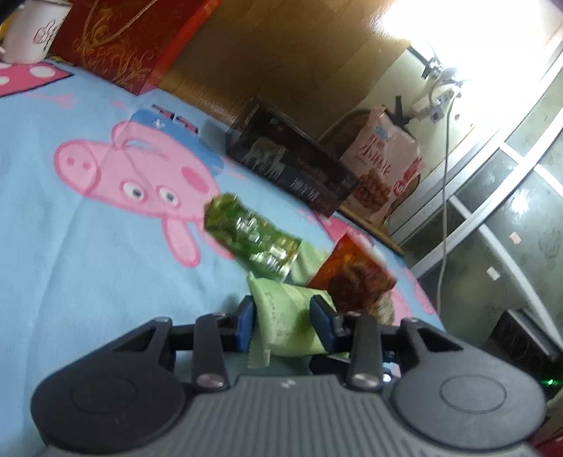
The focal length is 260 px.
Prompt: Not the pixel distance, the real one: how far is the pale green leaf-print snack packet at (289, 322) from the point at (207, 303) in centimeters? Digits only.
Response: 5.2

Prompt: Tell me how far into the scene the pale green leaf-print snack packet at (289, 322) sits, measured from the camera. Use centimeters. Digits only.
Response: 14.0

Prompt: How far into the scene is the point at (207, 303), counting from the camera in centimeters? Digits only.
Response: 15.2

Prompt: Tell me how far into the scene the point at (309, 168) sits, measured from the camera. Use centimeters. Digits only.
Response: 37.6

Prompt: what is the distance from camera to the point at (271, 203) minus the distance to the point at (149, 252)
Use centimeters. Digits only.
Response: 17.6

